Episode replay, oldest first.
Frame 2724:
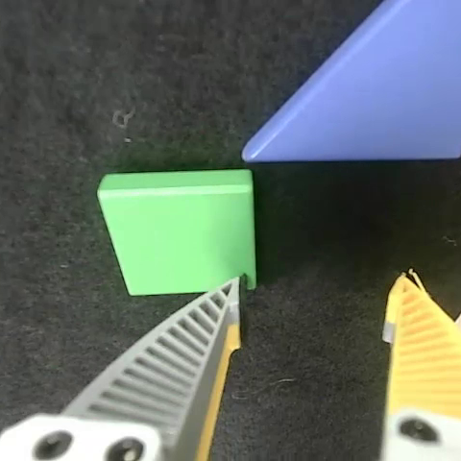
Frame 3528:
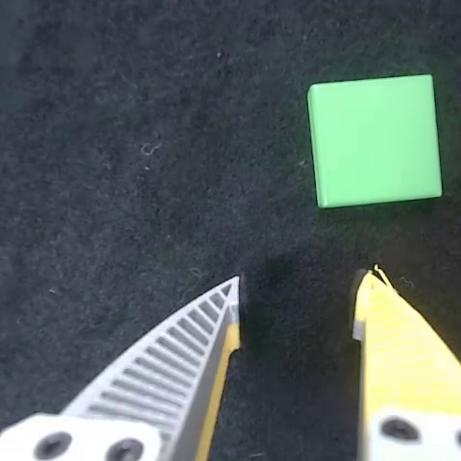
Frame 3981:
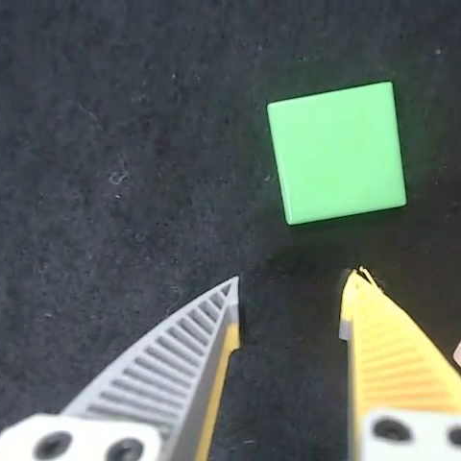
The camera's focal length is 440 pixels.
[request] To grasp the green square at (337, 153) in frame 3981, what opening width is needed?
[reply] 3.5 centimetres
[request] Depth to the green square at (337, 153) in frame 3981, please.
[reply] 12.3 centimetres
